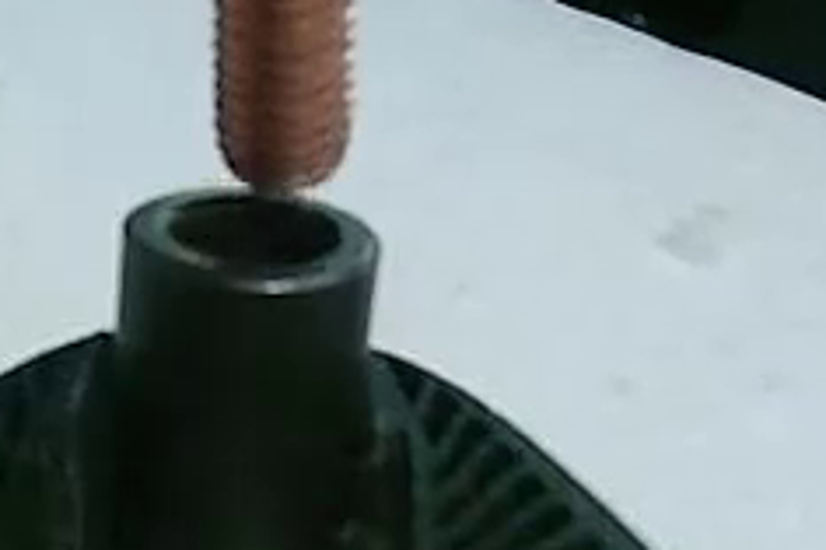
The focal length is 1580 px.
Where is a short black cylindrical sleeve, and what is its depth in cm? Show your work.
Location: (239, 408)
Edges: (111, 451), (359, 462)
Size in pixels = √((359 - 111)² + (462 - 451)²) = 248 px
Physical size ≈ 1.9 cm
Distance from the camera = focal length × physical size / size in pixels = 1580 × 1.9 / 248 = 12.1 cm
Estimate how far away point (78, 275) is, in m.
0.343
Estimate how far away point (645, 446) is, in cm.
31.6
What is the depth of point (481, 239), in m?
0.373
